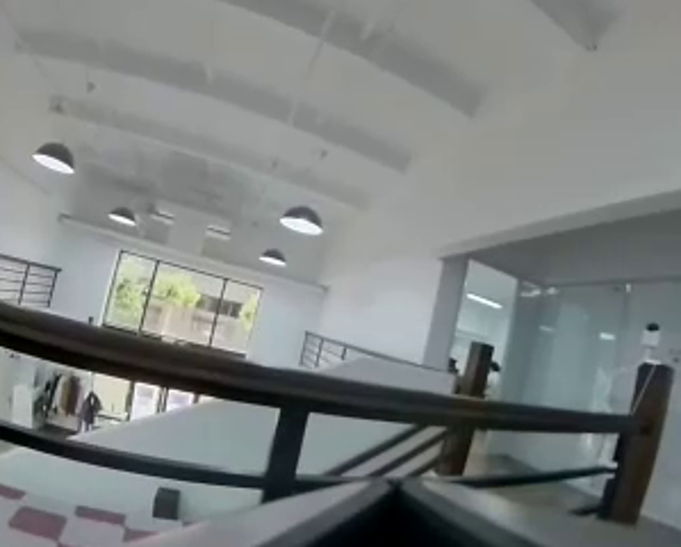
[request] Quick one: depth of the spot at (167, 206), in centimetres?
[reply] about 563.8cm
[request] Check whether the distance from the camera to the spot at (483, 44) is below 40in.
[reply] no
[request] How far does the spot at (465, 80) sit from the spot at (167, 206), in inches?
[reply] about 193.9in
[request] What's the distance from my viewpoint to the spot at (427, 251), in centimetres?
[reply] about 355.4cm
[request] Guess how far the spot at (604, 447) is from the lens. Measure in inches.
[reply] about 105.7in
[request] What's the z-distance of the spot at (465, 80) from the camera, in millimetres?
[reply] about 3003mm
